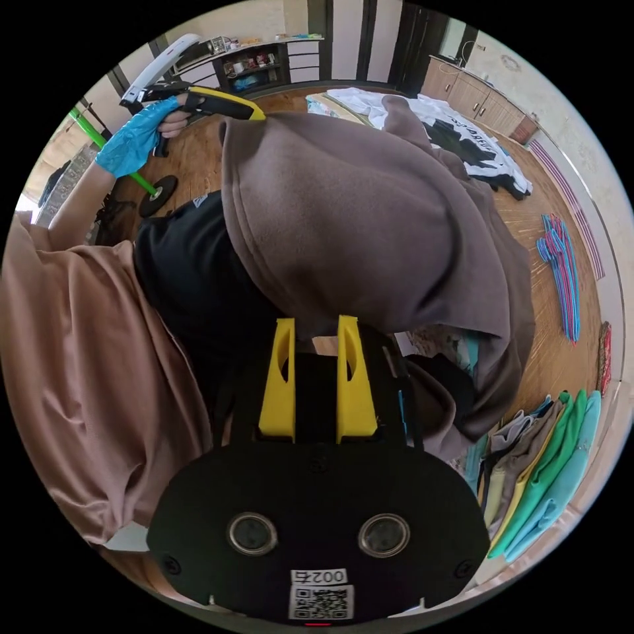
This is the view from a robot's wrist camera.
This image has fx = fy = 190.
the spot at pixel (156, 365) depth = 118 mm
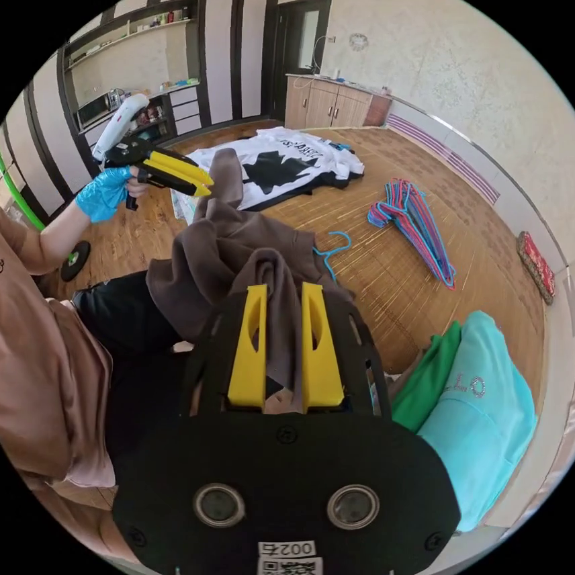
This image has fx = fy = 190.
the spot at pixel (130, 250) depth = 1246 mm
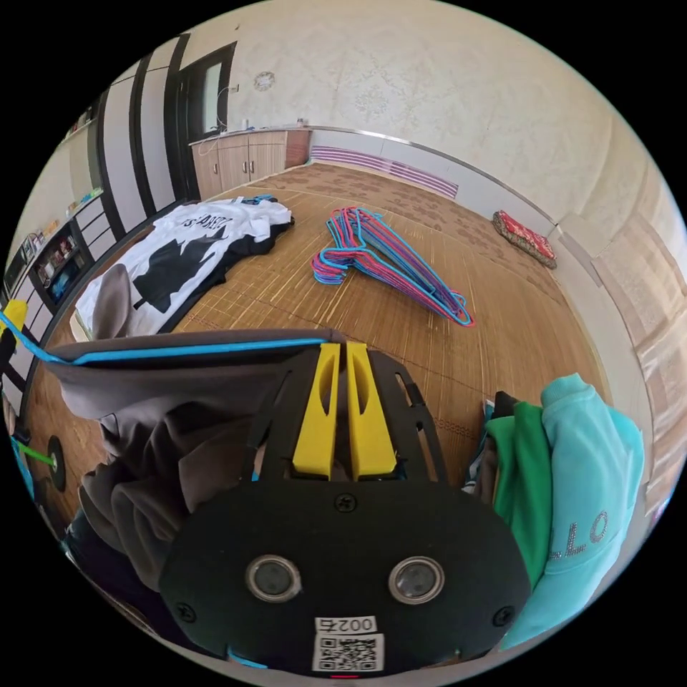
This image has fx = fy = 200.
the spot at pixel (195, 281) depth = 400 mm
